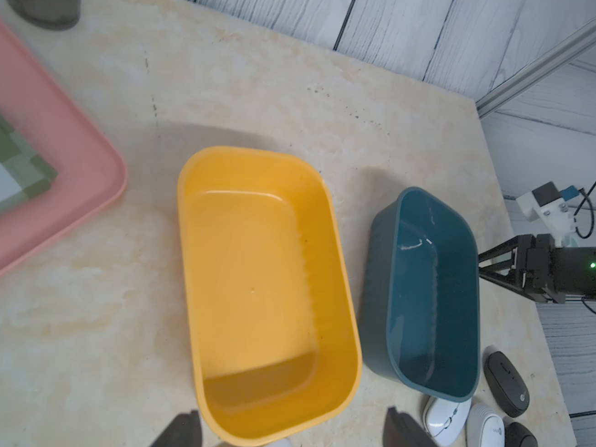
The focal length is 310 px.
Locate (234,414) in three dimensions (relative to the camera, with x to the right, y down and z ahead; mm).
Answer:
(-59, 166, 269)

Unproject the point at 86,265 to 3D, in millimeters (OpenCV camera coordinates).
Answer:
(-183, 35, 253)

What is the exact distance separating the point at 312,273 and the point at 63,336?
236mm

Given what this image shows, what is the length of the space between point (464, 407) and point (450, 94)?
0.58 m

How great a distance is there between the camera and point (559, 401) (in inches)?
23.12

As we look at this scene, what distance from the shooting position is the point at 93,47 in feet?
1.03

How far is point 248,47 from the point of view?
0.43m

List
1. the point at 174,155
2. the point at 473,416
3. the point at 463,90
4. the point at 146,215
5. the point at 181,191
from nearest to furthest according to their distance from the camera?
the point at 181,191
the point at 146,215
the point at 174,155
the point at 473,416
the point at 463,90

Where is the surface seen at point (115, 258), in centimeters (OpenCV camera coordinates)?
(-16.5, 3.0, 26.6)

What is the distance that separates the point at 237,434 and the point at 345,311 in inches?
5.59

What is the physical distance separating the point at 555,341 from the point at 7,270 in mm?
888

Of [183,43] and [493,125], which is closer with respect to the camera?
[183,43]

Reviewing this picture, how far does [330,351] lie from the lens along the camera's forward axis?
0.32 metres

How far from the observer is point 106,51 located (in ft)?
1.05

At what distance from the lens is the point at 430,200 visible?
1.413 ft

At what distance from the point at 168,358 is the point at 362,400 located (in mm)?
230

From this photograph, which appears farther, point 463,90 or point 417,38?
point 463,90

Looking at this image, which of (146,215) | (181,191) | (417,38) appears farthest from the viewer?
(417,38)

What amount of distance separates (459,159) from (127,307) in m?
0.65

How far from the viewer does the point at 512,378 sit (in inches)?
19.29

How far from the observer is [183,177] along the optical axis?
25.8 centimetres

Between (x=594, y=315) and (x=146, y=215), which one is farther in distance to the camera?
(x=594, y=315)

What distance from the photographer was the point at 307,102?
46.1 centimetres
